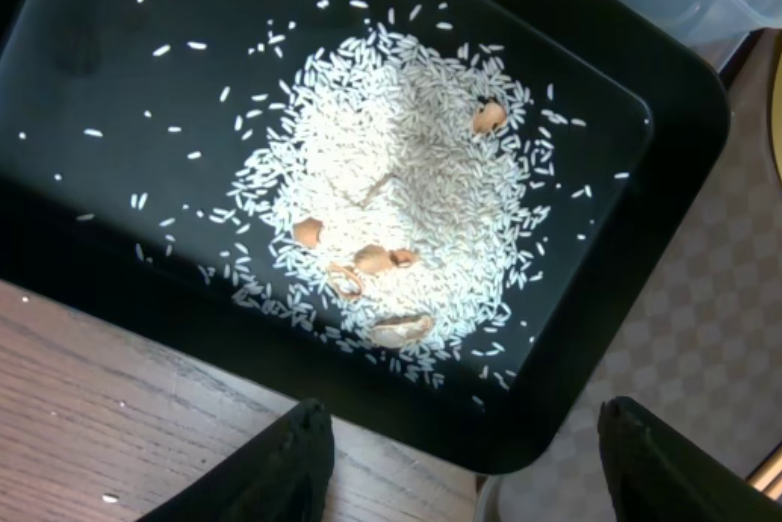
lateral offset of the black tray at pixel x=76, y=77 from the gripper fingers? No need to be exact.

15 centimetres to the left

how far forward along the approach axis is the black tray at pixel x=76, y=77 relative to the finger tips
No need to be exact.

~13 centimetres

